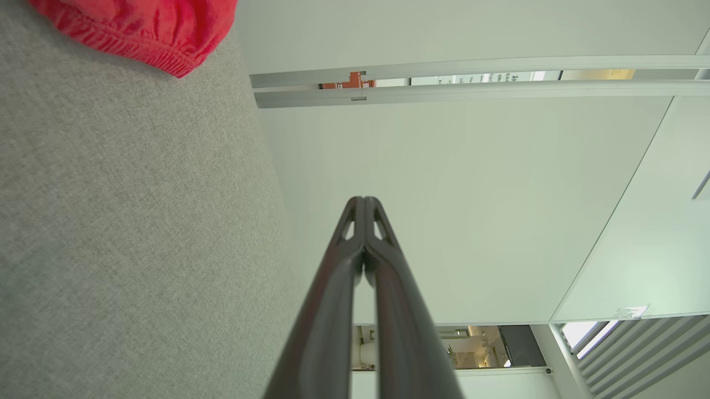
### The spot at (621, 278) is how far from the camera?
Approx. 937 mm.

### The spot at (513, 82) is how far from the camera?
Approx. 606 mm.

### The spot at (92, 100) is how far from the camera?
Approx. 136 mm.

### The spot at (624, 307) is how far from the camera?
Approx. 1030 mm.

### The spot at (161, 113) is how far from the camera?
Approx. 182 mm.

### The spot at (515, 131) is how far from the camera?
Approx. 658 mm.

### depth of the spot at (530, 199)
Approx. 766 mm.

